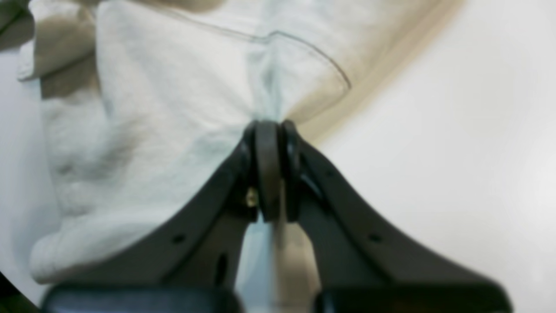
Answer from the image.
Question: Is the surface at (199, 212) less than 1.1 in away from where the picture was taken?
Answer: nope

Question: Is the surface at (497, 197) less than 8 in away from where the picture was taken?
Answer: yep

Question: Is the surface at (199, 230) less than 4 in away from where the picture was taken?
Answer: yep

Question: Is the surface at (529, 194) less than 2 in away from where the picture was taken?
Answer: nope

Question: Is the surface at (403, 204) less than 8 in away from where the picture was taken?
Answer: yep

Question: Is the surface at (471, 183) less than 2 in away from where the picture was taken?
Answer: nope

